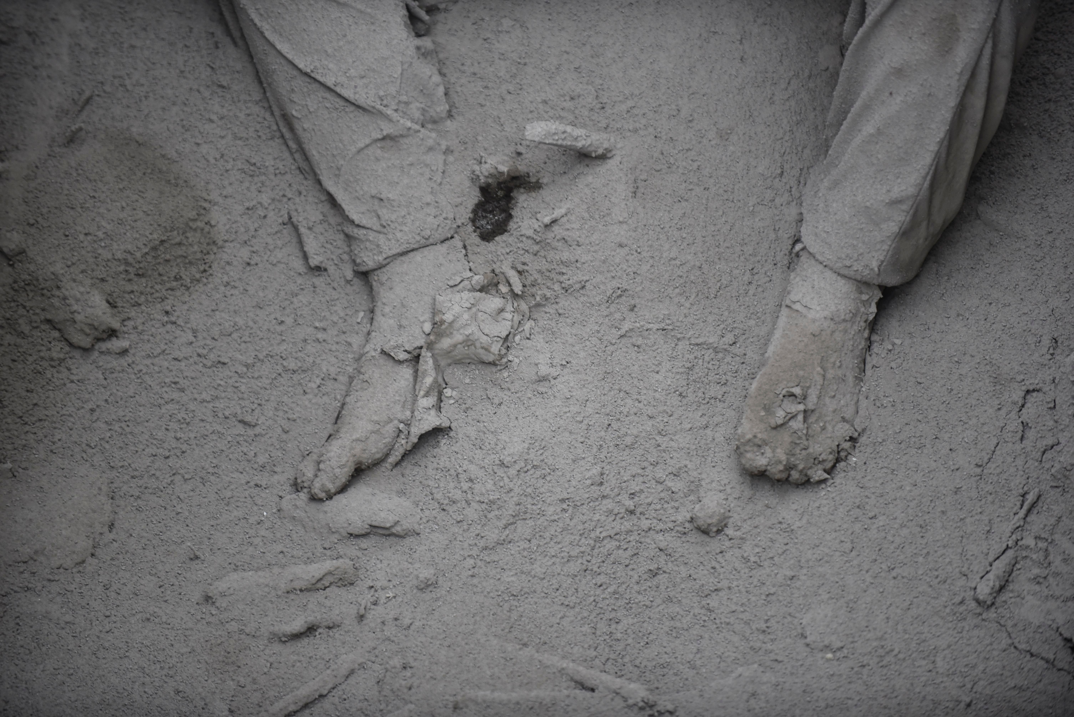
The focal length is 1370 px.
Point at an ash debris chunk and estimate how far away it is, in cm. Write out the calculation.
Position in the image: (571, 138)
Opposite edges: (526, 128), (614, 149)
Size in the image = √((614 - 526)² + (149 - 128)²) = 90 px
Real size ≈ 9.5 cm
Depth = focal length · real size / size in the image = 1370 · 9.5 / 90 = 144.6 cm
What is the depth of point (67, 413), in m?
1.440
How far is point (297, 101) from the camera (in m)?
1.447
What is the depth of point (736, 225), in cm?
145.5
